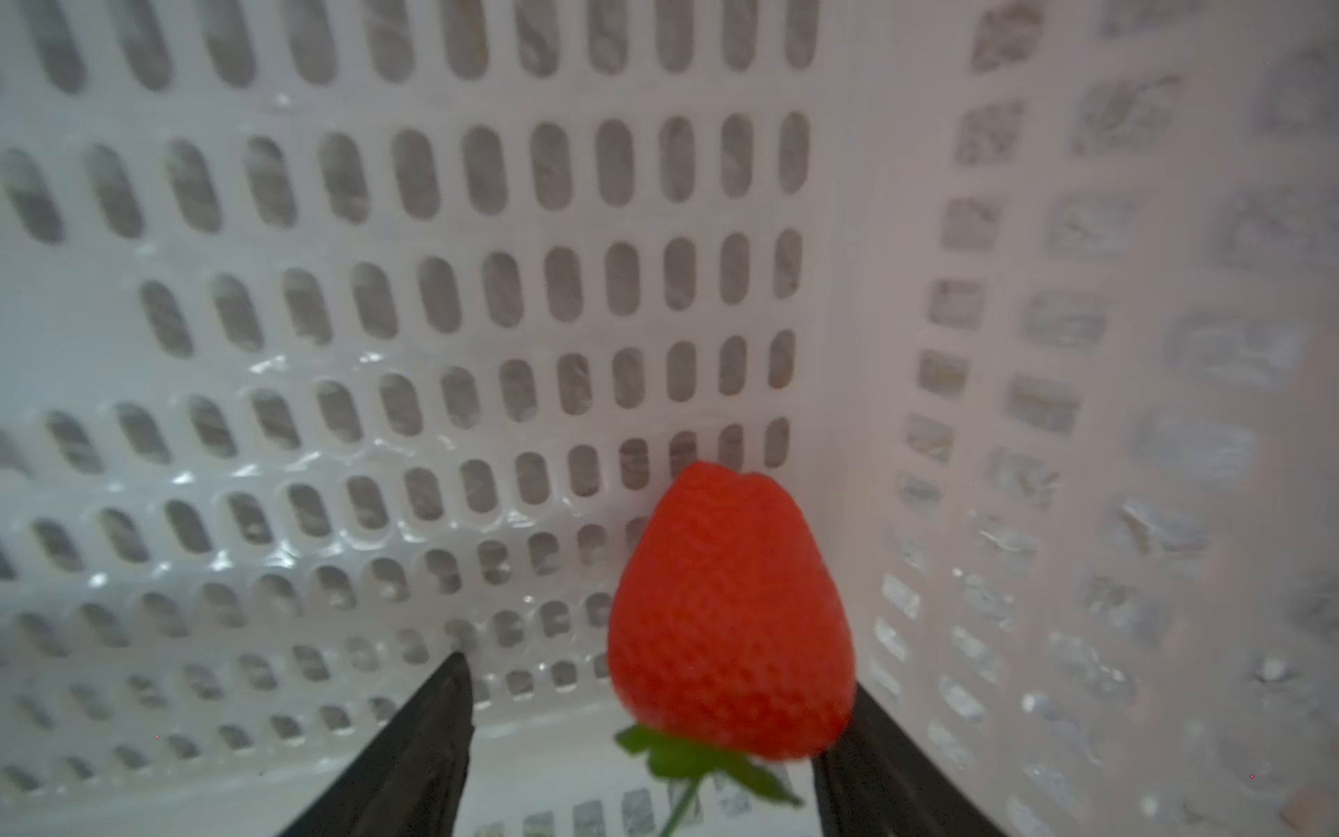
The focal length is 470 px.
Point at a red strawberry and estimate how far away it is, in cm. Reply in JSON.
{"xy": [732, 655], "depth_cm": 6.8}
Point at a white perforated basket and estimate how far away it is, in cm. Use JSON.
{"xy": [429, 266], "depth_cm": 7.6}
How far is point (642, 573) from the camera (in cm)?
8.0
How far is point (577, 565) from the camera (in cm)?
10.3
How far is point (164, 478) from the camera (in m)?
0.08
